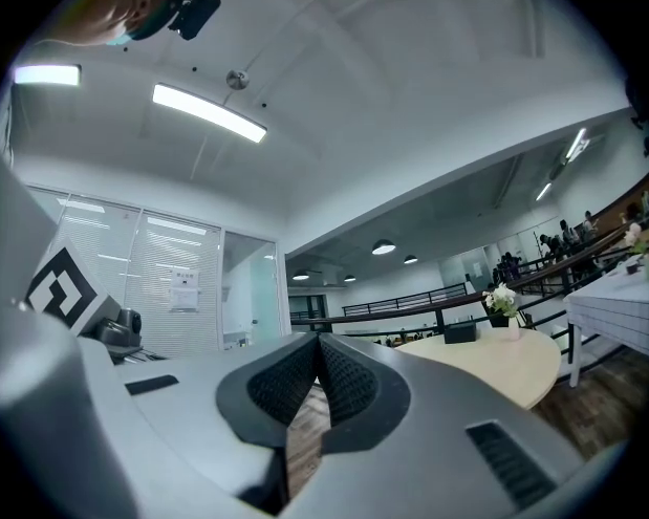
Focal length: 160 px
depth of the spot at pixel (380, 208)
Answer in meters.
1.72 m

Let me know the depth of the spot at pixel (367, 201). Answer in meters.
1.79 m

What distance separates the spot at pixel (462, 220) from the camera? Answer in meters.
4.77 m

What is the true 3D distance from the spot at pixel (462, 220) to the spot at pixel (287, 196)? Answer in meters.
6.22 m

